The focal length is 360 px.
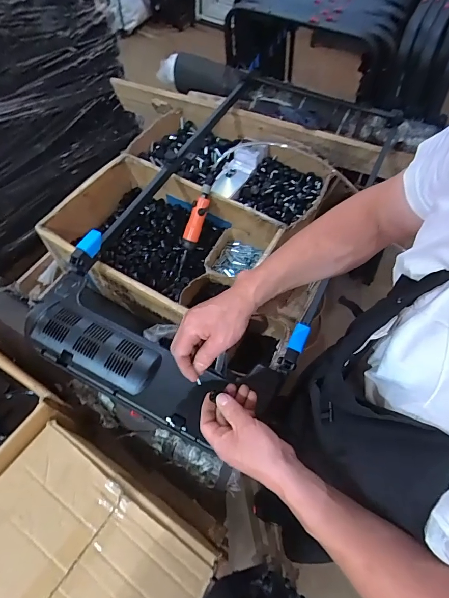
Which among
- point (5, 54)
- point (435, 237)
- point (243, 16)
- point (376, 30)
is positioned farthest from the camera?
point (5, 54)

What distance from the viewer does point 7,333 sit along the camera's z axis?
71.5 centimetres

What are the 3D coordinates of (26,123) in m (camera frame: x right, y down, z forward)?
(-0.781, -0.692, 1.416)

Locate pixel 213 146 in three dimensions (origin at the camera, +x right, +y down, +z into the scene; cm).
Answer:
(-3.5, -49.2, 115.9)

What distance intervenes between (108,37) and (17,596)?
1808mm

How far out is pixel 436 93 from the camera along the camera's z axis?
39.26 inches

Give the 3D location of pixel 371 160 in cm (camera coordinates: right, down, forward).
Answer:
(43.7, -41.0, 106.5)

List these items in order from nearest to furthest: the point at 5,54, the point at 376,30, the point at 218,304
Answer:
1. the point at 218,304
2. the point at 376,30
3. the point at 5,54

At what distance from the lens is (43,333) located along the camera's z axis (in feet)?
2.155

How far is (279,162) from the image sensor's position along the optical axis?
3.694 ft

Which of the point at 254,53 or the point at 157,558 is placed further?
the point at 254,53

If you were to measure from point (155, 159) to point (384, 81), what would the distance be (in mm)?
715

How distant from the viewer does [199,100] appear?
3.777ft

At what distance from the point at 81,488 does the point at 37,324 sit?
303 mm

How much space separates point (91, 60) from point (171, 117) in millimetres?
626

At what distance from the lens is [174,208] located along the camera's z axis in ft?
3.487

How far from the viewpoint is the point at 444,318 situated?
313 mm

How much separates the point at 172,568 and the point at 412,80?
4.242 ft

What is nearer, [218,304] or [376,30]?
[218,304]

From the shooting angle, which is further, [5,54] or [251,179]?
[5,54]

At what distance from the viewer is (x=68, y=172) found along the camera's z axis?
1695 millimetres

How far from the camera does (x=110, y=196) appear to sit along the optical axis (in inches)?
43.14

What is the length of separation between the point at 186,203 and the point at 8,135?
894 millimetres
